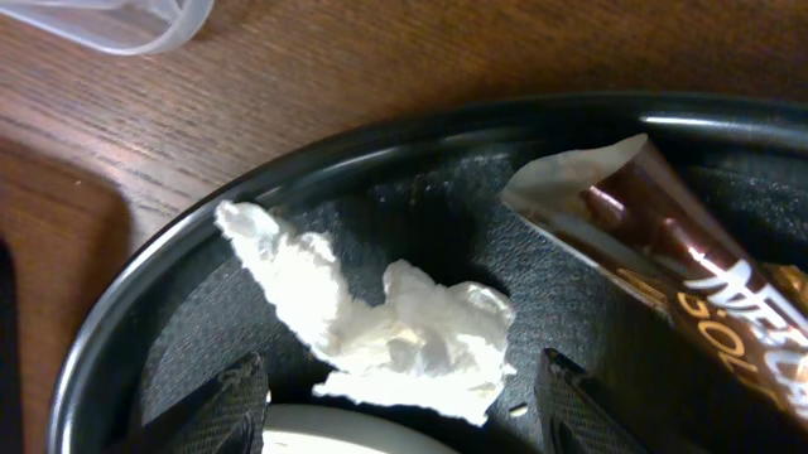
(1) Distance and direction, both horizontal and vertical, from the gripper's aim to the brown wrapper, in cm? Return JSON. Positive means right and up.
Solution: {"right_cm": 3.3, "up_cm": 4.7}
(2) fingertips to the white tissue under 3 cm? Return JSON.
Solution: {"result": true}
